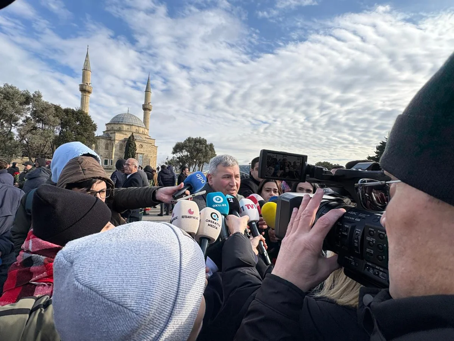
Of the blue microphone @ (221, 208) and the video camera @ (355, 222), the camera is closer to the video camera.
Comparing the black microphone @ (235, 209) with pixel (87, 287), the nearer to the camera is pixel (87, 287).
The camera is separated from the microphone @ (252, 223) by 1.119 m.
From the lens, pixel (453, 160) is about 0.450 m away.
The depth of pixel (416, 118) is 0.486 m.
